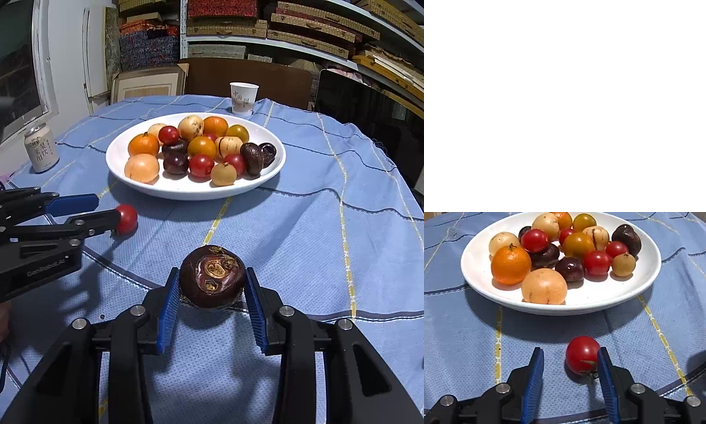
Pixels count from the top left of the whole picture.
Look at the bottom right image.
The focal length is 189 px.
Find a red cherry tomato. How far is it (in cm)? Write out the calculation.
Pixel: (582, 358)
Edges: (578, 374), (585, 335)
Span in the image = sqrt((585 - 578)**2 + (374 - 335)**2) = 40 px
True span ~ 3.0 cm
Depth = focal length * true span / span in the image = 189 * 3.0 / 40 = 14.2 cm
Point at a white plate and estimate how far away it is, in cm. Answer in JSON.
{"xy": [648, 264], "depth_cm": 21.5}
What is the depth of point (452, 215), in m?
0.450
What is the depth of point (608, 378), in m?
0.089
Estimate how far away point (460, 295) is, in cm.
20.8
